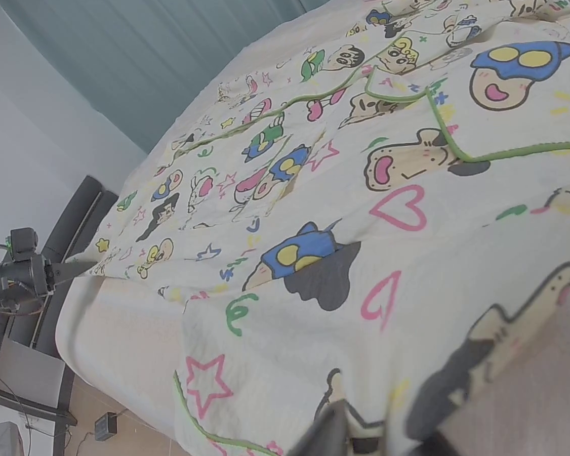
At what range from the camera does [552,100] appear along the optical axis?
2.78 inches

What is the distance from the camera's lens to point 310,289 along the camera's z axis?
4.12 inches

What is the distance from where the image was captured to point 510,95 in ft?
0.279

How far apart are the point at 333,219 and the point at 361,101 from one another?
0.113 metres

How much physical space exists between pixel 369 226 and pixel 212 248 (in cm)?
11.4

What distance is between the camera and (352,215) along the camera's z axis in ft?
0.359

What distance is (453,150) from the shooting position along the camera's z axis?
98 mm

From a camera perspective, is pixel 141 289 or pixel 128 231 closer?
pixel 141 289

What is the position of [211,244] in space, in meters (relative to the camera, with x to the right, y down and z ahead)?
(-0.050, 0.011, 0.184)

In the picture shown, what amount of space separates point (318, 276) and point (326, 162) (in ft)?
0.259

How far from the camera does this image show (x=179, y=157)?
404 millimetres

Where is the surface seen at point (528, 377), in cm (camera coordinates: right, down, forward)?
(7.2, 4.5, 4.8)

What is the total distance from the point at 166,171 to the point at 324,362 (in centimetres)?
38.5

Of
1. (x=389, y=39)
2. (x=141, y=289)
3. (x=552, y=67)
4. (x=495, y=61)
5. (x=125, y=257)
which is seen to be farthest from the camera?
(x=125, y=257)

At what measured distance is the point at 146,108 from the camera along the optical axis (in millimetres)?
1923

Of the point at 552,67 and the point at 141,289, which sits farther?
the point at 141,289

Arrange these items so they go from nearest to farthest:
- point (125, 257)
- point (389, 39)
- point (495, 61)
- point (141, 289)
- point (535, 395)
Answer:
point (535, 395) → point (495, 61) → point (141, 289) → point (389, 39) → point (125, 257)

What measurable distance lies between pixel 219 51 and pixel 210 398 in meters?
1.889

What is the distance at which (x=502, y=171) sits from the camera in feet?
0.256

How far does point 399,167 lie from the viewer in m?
0.110

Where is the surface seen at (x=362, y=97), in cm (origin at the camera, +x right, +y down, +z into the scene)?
(5.2, -9.8, 18.0)

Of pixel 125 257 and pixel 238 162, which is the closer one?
pixel 238 162

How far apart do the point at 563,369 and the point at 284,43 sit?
79.3 cm
